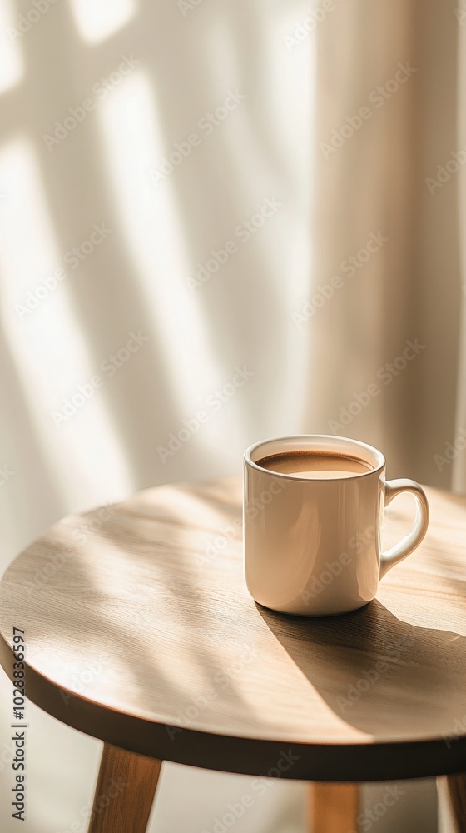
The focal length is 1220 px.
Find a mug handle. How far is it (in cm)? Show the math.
Pixel: (416, 528)
Edge pixels: (381, 577), (413, 480)
Size in pixels = sqrt((413 - 381)**2 + (577 - 480)**2) = 102 px
Actual size ~ 6.1 cm
Depth = focal length * actual size / size in pixels = 1220 * 6.1 / 102 = 73.0 cm
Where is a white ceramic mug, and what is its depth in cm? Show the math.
Pixel: (320, 528)
Edge pixels: (269, 606), (374, 448)
Size in pixels = sqrt((374 - 269)**2 + (606 - 448)**2) = 190 px
Actual size ~ 10.8 cm
Depth = focal length * actual size / size in pixels = 1220 * 10.8 / 190 = 69.3 cm
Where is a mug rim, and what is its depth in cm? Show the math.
Pixel: (316, 437)
Edge pixels: (245, 456), (384, 459)
Size in pixels = sqrt((384 - 245)**2 + (459 - 456)**2) = 139 px
Actual size ~ 8.3 cm
Depth = focal length * actual size / size in pixels = 1220 * 8.3 / 139 = 72.8 cm
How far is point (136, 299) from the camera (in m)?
1.145
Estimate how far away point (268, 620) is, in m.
0.706
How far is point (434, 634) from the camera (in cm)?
68.7
